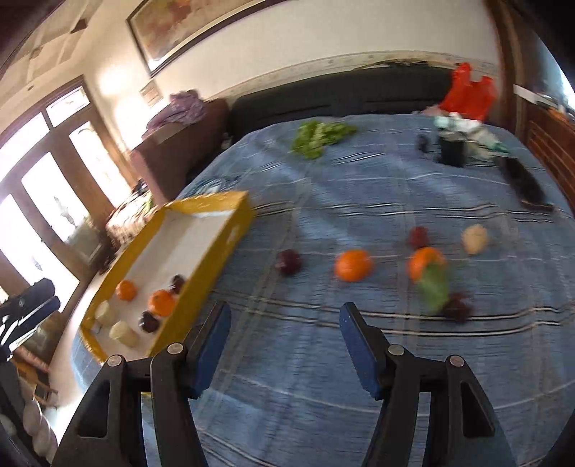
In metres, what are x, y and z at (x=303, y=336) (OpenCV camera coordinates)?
(0.018, 0.080, 0.190)

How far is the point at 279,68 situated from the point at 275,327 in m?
1.82

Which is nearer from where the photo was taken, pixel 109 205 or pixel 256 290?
pixel 256 290

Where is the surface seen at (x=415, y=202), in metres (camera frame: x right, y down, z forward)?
(0.176, -0.061, 0.254)

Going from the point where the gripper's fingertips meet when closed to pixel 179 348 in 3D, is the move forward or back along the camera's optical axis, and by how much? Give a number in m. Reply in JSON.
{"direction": "back", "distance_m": 0.058}

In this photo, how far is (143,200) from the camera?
185.7 centimetres

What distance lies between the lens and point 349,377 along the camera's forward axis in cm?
15.1

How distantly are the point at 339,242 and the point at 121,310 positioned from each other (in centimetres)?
35.6

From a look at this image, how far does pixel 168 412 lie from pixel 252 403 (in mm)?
145

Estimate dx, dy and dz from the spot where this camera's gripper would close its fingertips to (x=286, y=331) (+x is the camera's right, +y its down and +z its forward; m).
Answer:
(0.002, 0.042, 0.069)

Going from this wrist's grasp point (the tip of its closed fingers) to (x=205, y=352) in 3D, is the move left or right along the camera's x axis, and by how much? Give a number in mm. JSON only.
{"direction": "left", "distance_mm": 31}

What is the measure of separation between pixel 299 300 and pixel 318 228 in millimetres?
102

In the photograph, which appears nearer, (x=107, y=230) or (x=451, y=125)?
(x=451, y=125)

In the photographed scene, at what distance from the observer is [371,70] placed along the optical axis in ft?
3.21

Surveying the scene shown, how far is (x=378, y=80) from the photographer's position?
38.52 inches

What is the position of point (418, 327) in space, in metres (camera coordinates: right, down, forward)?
(0.117, 0.069, 0.157)

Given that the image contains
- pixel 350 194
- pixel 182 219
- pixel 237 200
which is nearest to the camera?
pixel 350 194

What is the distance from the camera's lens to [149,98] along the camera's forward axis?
1.73 meters

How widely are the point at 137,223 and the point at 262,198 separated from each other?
70.54 inches

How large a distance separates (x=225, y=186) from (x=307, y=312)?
1.132 ft

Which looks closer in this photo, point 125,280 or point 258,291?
point 258,291

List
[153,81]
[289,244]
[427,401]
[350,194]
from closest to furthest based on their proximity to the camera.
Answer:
[427,401] < [289,244] < [350,194] < [153,81]

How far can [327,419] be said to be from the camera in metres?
0.13

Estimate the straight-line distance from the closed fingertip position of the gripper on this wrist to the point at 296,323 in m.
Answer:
0.08

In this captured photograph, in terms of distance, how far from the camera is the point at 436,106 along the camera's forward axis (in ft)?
2.45

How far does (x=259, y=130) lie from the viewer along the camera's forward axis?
25.77 inches

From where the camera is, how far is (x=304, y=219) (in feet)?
0.97
